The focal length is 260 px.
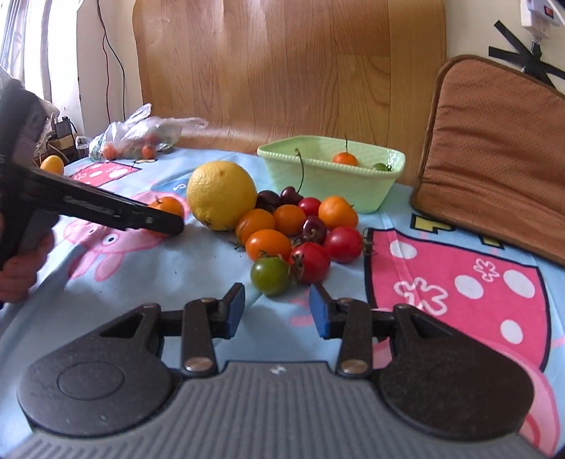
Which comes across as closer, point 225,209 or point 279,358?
point 279,358

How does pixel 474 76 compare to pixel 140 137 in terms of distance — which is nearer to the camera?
pixel 474 76

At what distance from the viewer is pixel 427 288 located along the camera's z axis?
172 mm

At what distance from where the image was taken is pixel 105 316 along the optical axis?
6.01 inches

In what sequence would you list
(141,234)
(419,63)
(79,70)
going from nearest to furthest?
(141,234)
(419,63)
(79,70)

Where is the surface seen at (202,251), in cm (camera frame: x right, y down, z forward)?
(-6.3, 2.1, 22.2)

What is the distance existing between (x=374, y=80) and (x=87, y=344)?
458mm

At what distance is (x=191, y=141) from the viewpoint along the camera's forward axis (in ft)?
1.847

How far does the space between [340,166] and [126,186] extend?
0.316 meters

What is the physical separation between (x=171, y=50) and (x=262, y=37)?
0.285m

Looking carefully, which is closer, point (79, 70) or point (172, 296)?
point (172, 296)

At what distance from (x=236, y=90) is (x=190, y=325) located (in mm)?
525

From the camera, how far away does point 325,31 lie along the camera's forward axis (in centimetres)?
33.8

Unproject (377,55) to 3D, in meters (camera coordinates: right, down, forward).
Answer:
(0.159, -0.267, 0.327)

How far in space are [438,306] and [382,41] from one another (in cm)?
37.5

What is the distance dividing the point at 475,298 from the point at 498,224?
6.11 inches

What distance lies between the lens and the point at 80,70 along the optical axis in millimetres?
544

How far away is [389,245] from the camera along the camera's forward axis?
224 mm

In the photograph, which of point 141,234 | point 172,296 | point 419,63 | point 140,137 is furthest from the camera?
point 140,137

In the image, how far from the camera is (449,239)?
23.1 centimetres

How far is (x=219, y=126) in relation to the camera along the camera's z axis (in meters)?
0.566

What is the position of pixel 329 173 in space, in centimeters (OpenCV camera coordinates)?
(5.5, -5.4, 26.6)

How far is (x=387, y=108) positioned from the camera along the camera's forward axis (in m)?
0.373
